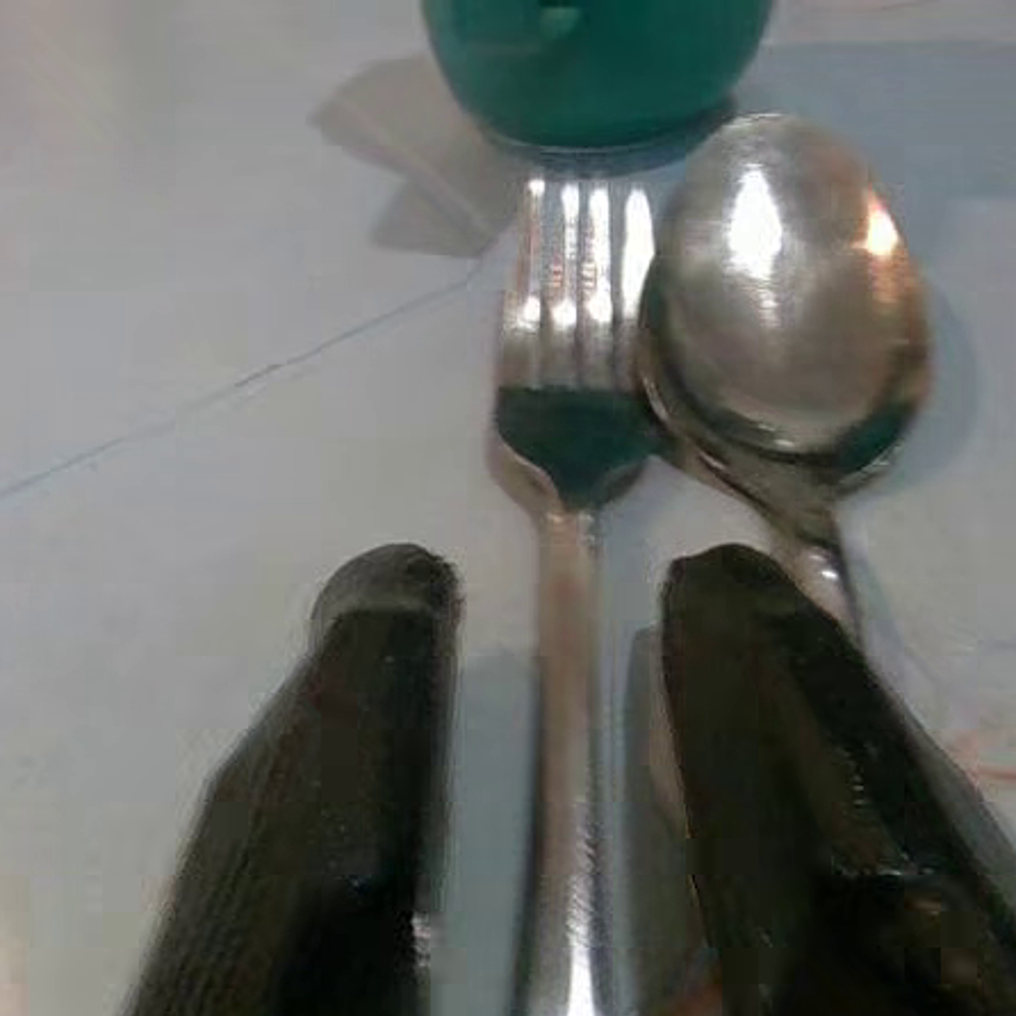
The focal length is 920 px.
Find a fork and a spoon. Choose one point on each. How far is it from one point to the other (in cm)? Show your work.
Fork: at (575, 431), depth ≈ 13.2 cm
Spoon: at (782, 347), depth ≈ 12.8 cm
Offset in the image plane ≈ 3.0 cm
Depth offset = 13.2 - 12.8 = 0.4 cm
Total distance = √(offset in the image plane² + depth offset²) = √(3.0² + 0.4²) = 3.0 cm
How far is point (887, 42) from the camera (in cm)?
21.7
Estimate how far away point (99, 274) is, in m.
0.169
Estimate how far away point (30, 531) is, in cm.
12.5
